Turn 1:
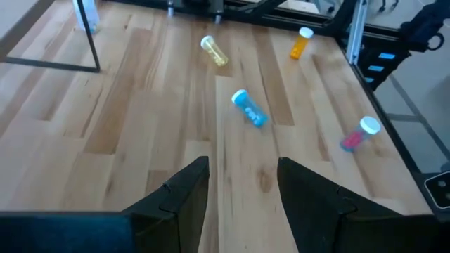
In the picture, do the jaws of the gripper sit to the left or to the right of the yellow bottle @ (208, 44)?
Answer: right
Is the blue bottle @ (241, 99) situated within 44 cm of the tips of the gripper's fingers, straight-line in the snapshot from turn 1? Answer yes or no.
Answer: yes
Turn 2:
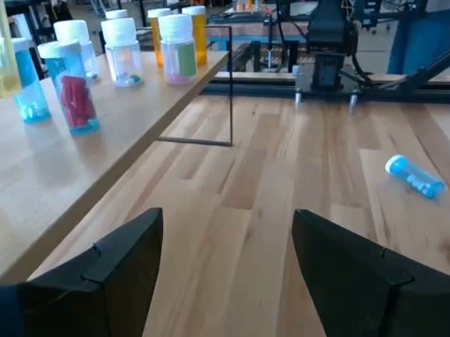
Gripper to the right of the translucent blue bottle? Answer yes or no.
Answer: no
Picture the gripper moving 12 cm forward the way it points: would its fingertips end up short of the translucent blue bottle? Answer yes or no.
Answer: yes
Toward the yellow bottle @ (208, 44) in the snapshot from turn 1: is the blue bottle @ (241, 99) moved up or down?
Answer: up
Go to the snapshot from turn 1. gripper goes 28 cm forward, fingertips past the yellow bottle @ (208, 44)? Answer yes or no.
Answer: no
